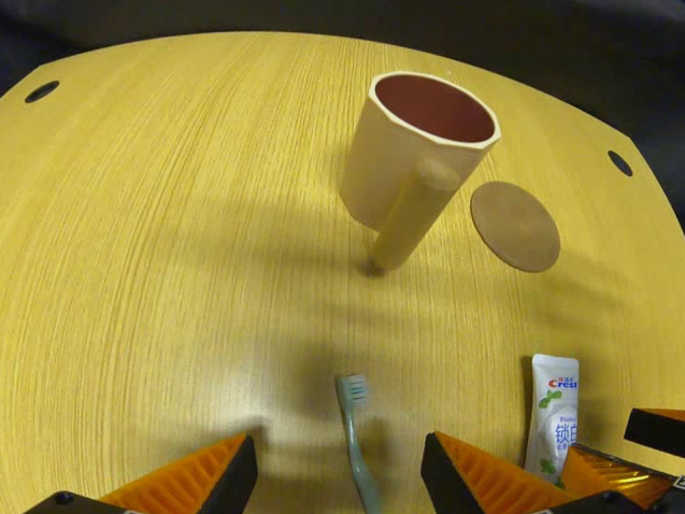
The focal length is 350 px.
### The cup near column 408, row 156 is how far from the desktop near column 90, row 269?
21.1 centimeters

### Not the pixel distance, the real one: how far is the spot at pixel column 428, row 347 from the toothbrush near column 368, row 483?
10.0 centimeters

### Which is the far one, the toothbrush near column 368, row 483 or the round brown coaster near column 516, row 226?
the round brown coaster

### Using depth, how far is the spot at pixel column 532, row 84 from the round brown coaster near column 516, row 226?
34.2 centimeters

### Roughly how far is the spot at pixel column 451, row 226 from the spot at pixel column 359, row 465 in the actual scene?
19.8 centimeters

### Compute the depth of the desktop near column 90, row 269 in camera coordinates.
18.7 centimeters

